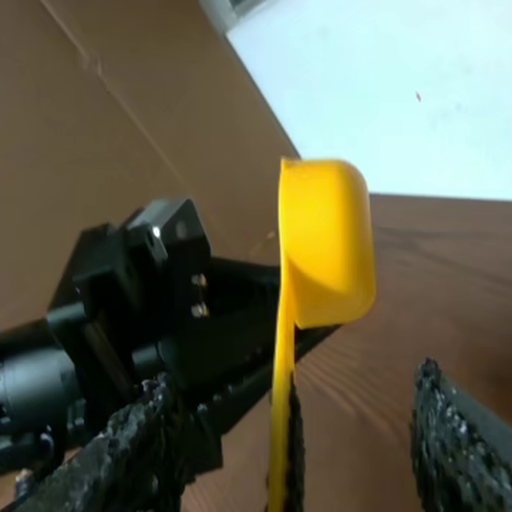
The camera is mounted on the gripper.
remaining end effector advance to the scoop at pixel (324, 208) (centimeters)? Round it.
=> Close to 7 cm.
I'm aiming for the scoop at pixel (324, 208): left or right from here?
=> I'm going with right.
